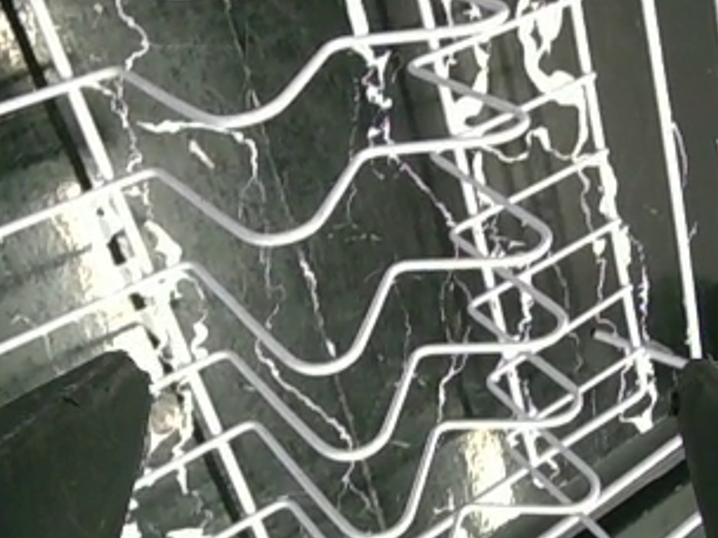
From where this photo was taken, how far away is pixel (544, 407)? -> approx. 15.3 inches
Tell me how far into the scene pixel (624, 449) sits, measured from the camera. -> approx. 16.6 inches
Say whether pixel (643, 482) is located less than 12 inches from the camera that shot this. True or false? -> false
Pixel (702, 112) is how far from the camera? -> approx. 15.4 inches
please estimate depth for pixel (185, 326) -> approx. 11.9 inches
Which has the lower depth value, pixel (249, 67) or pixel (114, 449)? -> pixel (114, 449)
